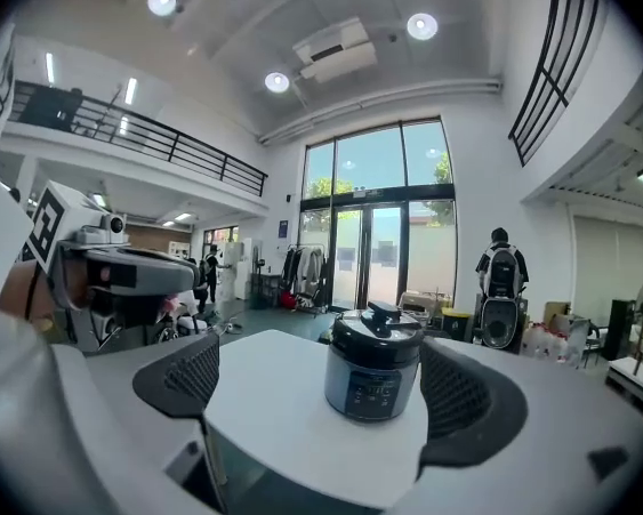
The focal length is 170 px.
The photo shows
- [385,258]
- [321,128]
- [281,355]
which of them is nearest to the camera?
[281,355]

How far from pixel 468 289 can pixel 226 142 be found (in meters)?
7.876

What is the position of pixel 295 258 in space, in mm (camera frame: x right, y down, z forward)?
(-735, 34, 4787)

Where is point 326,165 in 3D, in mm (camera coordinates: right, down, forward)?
(165, -3050, 5280)

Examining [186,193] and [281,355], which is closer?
[281,355]

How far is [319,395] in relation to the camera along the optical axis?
52.2 cm

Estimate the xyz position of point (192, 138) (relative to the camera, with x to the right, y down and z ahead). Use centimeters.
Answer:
(-360.7, -336.1, 357.0)

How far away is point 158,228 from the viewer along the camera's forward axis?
20.901 ft

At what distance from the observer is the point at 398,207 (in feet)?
13.382

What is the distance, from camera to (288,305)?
16.051 feet

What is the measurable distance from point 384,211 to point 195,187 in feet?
16.492

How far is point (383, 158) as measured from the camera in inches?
170.36

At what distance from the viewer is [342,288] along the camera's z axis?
15.712 ft

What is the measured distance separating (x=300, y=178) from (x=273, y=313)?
4.358m

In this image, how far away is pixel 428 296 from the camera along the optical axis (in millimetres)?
3382

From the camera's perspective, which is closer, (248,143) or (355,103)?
(355,103)

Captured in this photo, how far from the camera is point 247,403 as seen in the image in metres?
0.433

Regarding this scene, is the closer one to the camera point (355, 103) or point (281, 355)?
point (281, 355)

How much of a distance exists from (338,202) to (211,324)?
4416 mm

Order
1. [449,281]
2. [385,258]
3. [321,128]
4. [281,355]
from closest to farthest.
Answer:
1. [281,355]
2. [449,281]
3. [385,258]
4. [321,128]

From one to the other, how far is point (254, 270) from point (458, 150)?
6292 millimetres

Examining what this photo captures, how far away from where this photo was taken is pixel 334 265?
495.0 cm

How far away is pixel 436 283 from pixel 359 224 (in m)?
2.451
